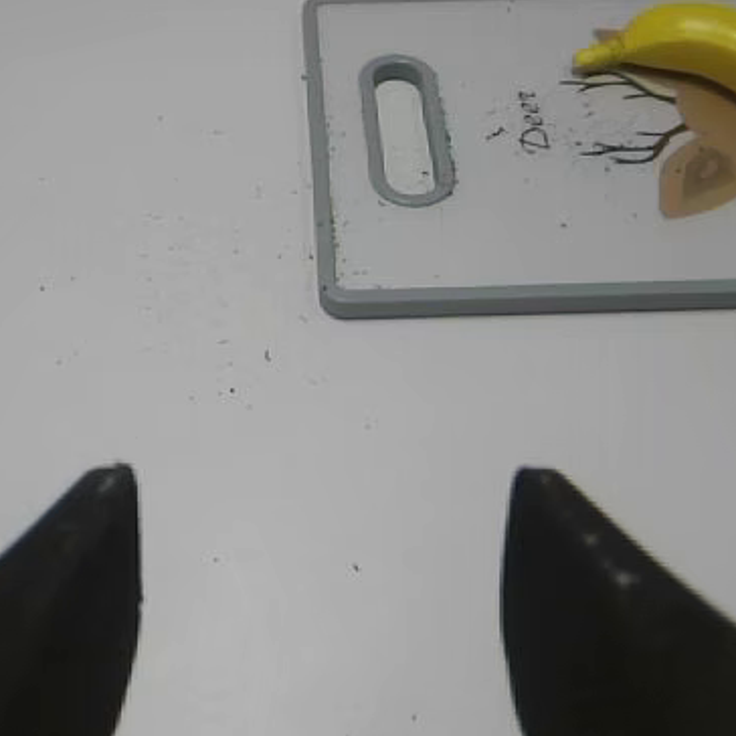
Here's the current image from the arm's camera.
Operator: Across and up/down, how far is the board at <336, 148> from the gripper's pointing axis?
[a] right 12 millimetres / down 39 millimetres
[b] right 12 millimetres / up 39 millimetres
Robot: [a] right 12 millimetres / down 39 millimetres
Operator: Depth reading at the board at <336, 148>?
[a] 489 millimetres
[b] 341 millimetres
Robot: [a] 489 millimetres
